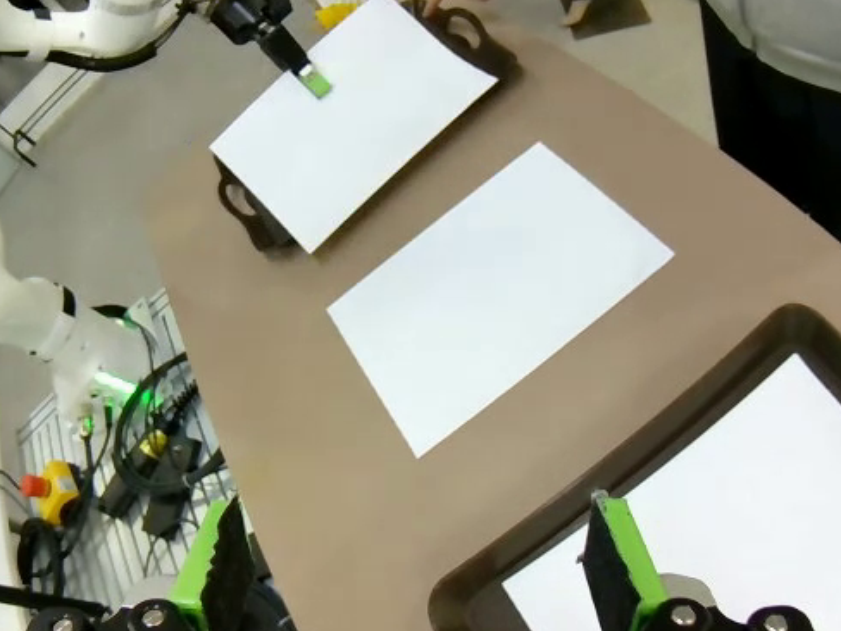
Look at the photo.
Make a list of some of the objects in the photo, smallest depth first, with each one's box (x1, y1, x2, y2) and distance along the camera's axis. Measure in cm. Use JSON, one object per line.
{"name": "white paper sheet", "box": [329, 145, 672, 457], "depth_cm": 58.8}
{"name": "yellow object", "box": [138, 429, 169, 459], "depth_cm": 85.1}
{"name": "yellow object", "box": [22, 460, 79, 526], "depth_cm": 85.5}

